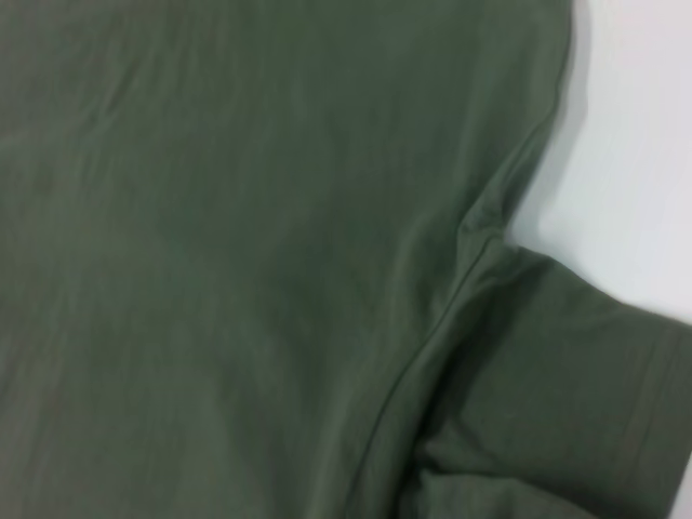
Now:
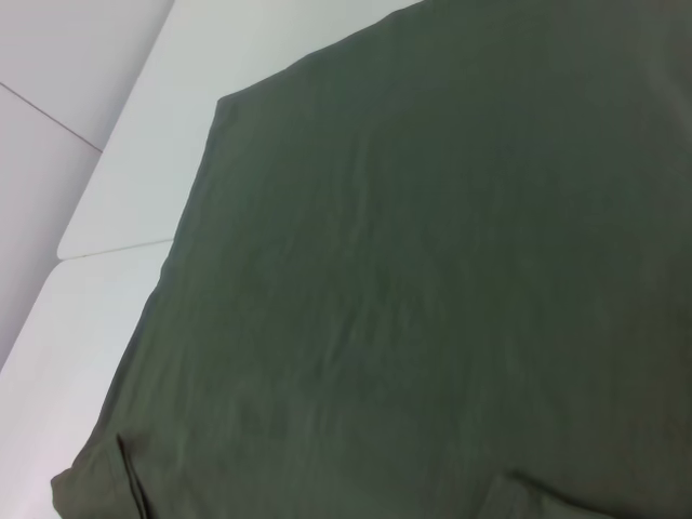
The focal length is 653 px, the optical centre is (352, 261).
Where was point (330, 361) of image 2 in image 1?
[102, 119]
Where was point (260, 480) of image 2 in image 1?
[15, 243]
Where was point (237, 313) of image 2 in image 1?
[0, 74]
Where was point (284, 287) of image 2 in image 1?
[57, 44]
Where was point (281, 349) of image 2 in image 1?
[48, 110]
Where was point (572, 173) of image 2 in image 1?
out of view
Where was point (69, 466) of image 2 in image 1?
out of view
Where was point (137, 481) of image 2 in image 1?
out of view
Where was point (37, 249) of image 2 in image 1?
out of view
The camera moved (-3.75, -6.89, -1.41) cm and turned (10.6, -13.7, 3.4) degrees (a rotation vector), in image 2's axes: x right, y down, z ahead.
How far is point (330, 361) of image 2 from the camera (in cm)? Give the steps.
In image 1: (102, 119)
Lens distortion: small
Without the rotation = (102, 119) rotated by (-10.6, 13.7, -3.4) degrees = (269, 256)
Shift in y = 256 - 361 = -105 px
Pixels from centre = 256 - 261 = -5 px
Depth = (focal length * move down - pixels from centre * move ahead) / shift = (653 * (-6.89) - (-5) * (-1.41)) / (-105) = (-4499.17 - 7.05) / (-105) = -4506.22 / (-105) = 42.9 cm
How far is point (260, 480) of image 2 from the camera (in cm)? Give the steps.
In image 1: (15, 243)
Lens distortion: small
Without the rotation = (15, 243) rotated by (-10.6, 13.7, -3.4) degrees = (194, 376)
Shift in y = 376 - 480 = -104 px
Pixels from centre = 376 - 261 = 115 px
Depth = (focal length * move down - pixels from centre * move ahead) / shift = (653 * (-6.89) - 115 * (-1.41)) / (-104) = (-4499.17 - (-162.15)) / (-104) = -4337.02 / (-104) = 41.7 cm
